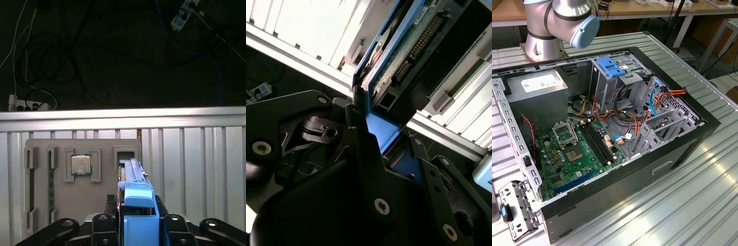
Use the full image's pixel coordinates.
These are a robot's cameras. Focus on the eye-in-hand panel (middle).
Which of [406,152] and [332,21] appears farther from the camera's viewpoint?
[332,21]

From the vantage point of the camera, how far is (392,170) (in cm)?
12.4

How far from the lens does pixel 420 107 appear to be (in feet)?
0.42

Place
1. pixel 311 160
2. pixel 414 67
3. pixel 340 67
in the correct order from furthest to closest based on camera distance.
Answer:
pixel 311 160 → pixel 340 67 → pixel 414 67

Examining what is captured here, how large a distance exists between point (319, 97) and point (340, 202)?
0.204 feet

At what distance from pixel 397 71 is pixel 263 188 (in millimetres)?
94

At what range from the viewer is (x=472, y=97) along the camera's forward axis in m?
0.39

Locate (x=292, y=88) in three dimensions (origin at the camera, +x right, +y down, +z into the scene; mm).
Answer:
(-492, -226, 1275)

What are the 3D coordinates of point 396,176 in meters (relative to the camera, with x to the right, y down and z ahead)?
(0.012, 0.024, 0.092)

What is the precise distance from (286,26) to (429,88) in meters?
0.30

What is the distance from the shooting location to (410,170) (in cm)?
10.7

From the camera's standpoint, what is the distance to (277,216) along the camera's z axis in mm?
55

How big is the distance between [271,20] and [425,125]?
0.34 metres

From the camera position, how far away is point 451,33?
10.6cm

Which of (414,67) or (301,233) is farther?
(414,67)

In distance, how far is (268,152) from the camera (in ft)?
0.22

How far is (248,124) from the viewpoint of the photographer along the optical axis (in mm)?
72
